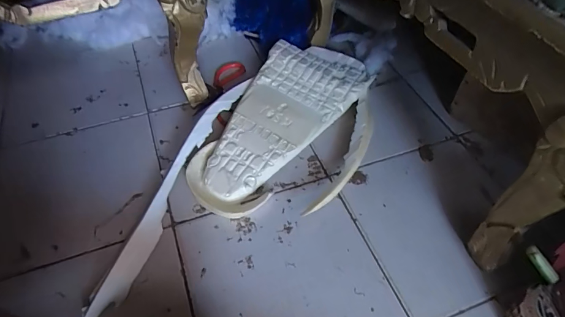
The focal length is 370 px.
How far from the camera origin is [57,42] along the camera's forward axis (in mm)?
941

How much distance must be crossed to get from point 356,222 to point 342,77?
344 mm

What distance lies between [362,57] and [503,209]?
0.53 meters

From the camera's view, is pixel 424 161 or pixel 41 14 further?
pixel 424 161

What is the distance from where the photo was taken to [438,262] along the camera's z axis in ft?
1.99

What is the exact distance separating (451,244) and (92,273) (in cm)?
59.3

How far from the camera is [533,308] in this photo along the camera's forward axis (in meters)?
0.48

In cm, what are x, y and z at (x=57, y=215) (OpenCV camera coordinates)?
(-40.1, 10.1, 65.2)

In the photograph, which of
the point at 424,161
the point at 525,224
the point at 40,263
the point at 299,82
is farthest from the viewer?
the point at 299,82

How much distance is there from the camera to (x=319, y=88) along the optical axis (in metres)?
0.80

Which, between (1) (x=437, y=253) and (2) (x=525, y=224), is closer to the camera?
(2) (x=525, y=224)

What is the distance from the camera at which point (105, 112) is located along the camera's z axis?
80.2 centimetres

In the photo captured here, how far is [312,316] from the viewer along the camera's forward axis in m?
0.55

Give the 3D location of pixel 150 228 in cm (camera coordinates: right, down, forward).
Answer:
(-22.5, 12.0, 62.4)

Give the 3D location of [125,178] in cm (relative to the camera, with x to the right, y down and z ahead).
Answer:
(-30.2, 3.8, 70.3)

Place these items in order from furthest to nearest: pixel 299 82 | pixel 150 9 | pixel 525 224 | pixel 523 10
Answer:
pixel 150 9
pixel 299 82
pixel 525 224
pixel 523 10

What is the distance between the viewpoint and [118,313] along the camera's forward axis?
1.753ft

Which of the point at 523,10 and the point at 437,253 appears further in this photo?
the point at 437,253

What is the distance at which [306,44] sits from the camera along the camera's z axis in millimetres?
937

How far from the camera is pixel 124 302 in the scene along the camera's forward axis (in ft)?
1.79

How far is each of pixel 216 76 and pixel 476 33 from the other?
1.889ft

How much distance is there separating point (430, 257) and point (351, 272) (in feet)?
0.46

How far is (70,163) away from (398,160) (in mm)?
658
